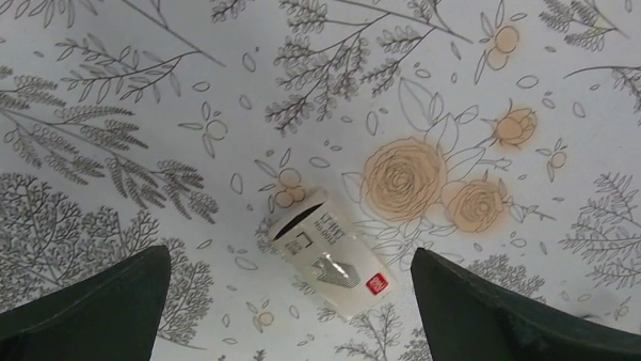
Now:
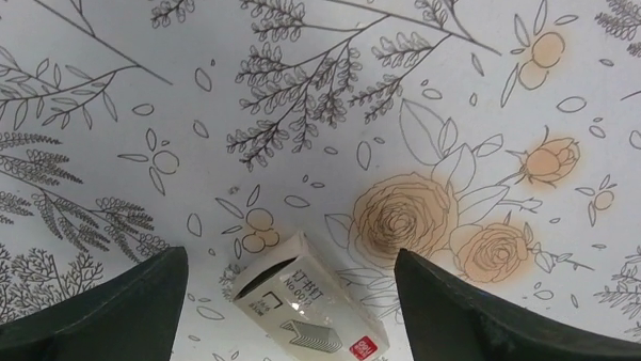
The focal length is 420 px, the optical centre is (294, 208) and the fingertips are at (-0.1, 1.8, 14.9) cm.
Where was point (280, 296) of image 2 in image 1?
[311, 236]
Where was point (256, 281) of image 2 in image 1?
[289, 226]
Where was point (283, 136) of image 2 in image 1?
[309, 107]
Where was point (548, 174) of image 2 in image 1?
[514, 138]
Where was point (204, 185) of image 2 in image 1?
[246, 149]
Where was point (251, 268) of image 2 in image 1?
[281, 221]
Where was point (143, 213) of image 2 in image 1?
[195, 173]
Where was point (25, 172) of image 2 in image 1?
[102, 139]
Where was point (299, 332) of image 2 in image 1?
[325, 269]
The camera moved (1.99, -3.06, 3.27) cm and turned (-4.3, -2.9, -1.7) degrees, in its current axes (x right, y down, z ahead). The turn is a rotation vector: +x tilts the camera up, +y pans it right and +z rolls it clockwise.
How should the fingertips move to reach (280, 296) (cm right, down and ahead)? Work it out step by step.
Match in image 1: (311, 236)
Lens distortion: small
Without the rotation = (311, 236) rotated by (4.3, 2.9, 1.7) degrees = (332, 205)
Parallax in y = 205 − 296 = -91 px
Pixels from centre = 205 − 208 = -3 px
Depth = (focal length × move down − pixels from centre × move ahead) / parallax = (420 × (-3.06) − (-3) × 3.27) / (-91) = (-1285.2 − (-9.81)) / (-91) = -1275.39 / (-91) = 14.0 cm
Right of the camera = (x − centre x) × depth / focal length = (280 − 294) × 14.0 / 420 = -0.5 cm
Down from the camera = (y − centre y) × depth / focal length = (296 − 208) × 14.0 / 420 = 2.9 cm
Offset = (right, down, depth) − fingertips = (-0.5, 2.9, 14.0) − (-0.1, 1.8, 14.9) = (-0.4, 1.1, -0.9) cm
Would the fingertips close on that exact spot? yes
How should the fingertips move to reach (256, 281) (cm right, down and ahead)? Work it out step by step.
Match in image 1: (289, 226)
Lens distortion: small
Without the rotation = (289, 226) rotated by (4.3, 2.9, 1.7) degrees = (310, 195)
Parallax in y = 195 − 281 = -86 px
Pixels from centre = 195 − 208 = -13 px
Depth = (focal length × move down − pixels from centre × move ahead) / parallax = (420 × (-3.06) − (-13) × 3.27) / (-86) = (-1285.2 − (-42.51)) / (-86) = -1242.69 / (-86) = 14.4 cm
Right of the camera = (x − centre x) × depth / focal length = (256 − 294) × 14.4 / 420 = -1.3 cm
Down from the camera = (y − centre y) × depth / focal length = (281 − 208) × 14.4 / 420 = 2.5 cm
Offset = (right, down, depth) − fingertips = (-1.3, 2.5, 14.4) − (-0.1, 1.8, 14.9) = (-1.2, 0.7, -0.5) cm
Would the fingertips close on that exact spot? yes
